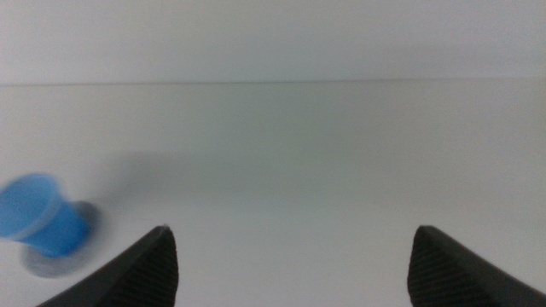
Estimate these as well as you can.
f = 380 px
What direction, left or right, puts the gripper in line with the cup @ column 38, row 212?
left
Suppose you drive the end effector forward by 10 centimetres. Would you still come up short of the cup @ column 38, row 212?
yes
